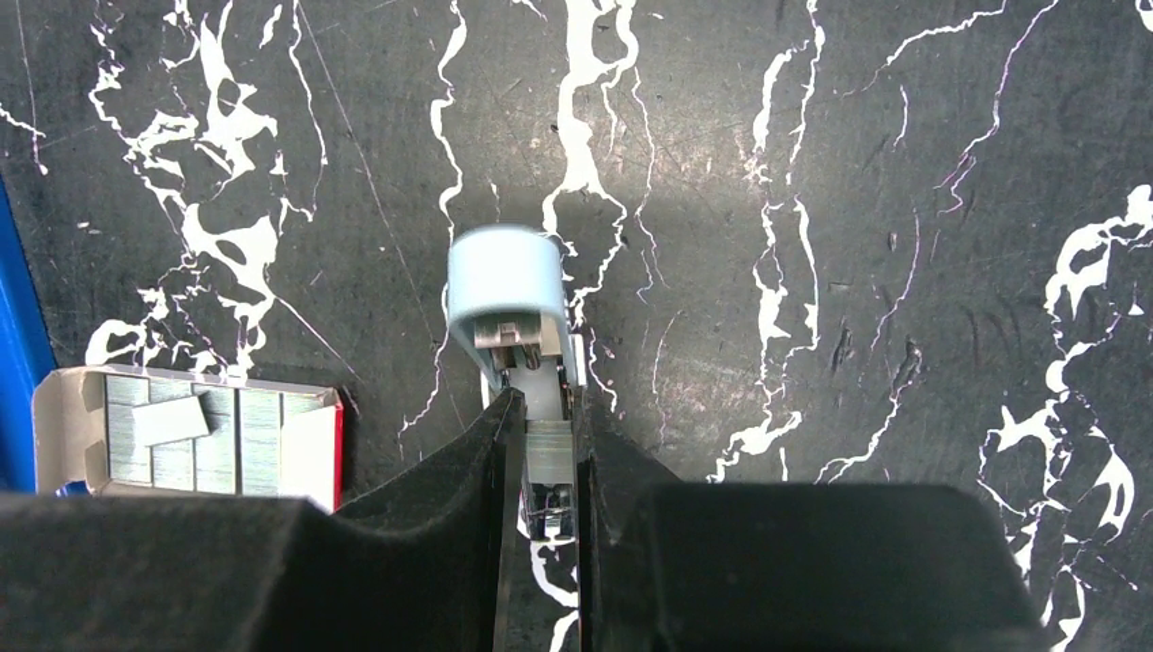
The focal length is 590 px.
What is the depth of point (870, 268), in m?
0.17
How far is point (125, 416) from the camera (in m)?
0.17
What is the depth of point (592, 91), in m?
0.16
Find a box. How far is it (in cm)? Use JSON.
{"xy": [265, 454], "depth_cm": 17.7}
